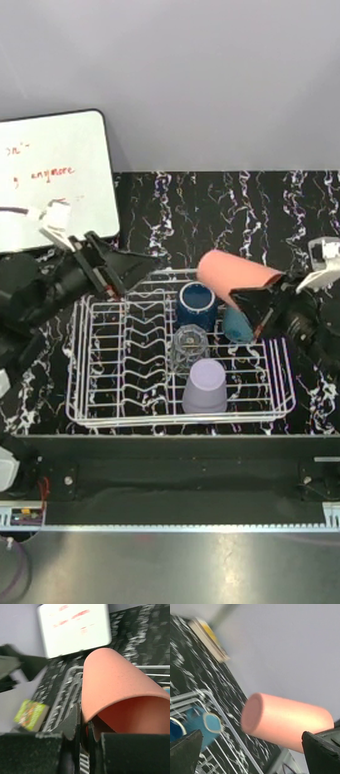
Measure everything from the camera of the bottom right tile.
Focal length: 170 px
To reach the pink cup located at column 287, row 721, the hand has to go right.
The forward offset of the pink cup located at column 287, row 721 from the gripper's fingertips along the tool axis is 2.4 in.
